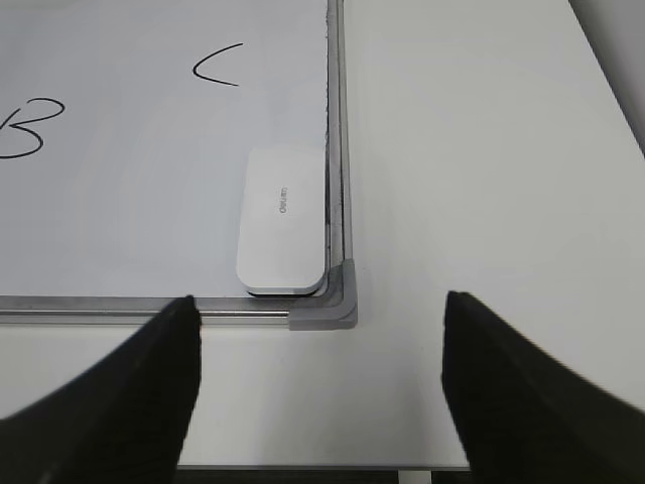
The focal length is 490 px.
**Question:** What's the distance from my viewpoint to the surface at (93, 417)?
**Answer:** about 7.2cm

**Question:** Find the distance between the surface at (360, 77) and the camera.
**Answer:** about 49.4cm

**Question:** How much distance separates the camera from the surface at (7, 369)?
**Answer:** about 33.0cm

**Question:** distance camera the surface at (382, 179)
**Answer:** about 42.2cm

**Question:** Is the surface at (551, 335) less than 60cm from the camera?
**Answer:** yes

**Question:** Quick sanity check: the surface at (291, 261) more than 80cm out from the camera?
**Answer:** no

